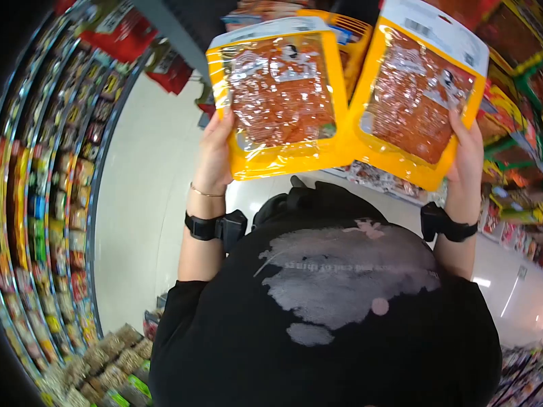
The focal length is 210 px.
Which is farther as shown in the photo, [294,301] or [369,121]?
[369,121]

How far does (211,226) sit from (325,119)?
0.223m

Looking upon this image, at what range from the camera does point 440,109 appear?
0.193 meters

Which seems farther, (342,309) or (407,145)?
(407,145)

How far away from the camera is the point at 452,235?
233 mm

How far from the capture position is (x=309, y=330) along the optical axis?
13.4 cm

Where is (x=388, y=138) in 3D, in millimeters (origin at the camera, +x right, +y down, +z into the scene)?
(158, -91, 244)

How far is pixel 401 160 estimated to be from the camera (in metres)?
0.254

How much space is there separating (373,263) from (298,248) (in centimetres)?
7.5

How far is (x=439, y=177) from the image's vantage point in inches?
9.50

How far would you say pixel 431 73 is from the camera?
6.80 inches

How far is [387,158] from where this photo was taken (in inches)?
10.18

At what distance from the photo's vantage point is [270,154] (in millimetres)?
282

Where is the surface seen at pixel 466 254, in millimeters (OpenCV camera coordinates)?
(325, 84, 227)

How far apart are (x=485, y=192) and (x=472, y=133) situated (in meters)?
1.522

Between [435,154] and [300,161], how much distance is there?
0.204m

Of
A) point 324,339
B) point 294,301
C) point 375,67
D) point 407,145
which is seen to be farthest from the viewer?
point 407,145

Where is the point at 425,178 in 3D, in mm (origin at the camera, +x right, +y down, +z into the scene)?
(231, -40, 252)

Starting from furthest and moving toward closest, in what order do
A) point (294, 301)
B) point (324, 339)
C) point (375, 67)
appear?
1. point (375, 67)
2. point (294, 301)
3. point (324, 339)

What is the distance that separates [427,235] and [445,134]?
17.6cm

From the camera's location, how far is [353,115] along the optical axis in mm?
245

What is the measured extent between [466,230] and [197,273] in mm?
447
